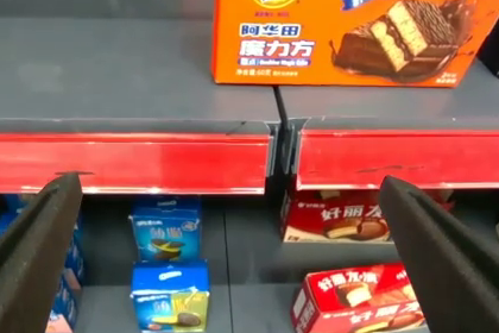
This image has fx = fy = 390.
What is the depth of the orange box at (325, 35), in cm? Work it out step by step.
Actual size: about 17.9 cm
Opposite edges: (214, 35), (486, 35)
Size in the image = 486 - 214 = 272 px
Depth = focal length * actual size / size in the image = 390 * 17.9 / 272 = 25.7 cm
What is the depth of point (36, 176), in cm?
26.5
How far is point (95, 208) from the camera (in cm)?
71.3
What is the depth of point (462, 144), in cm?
26.4
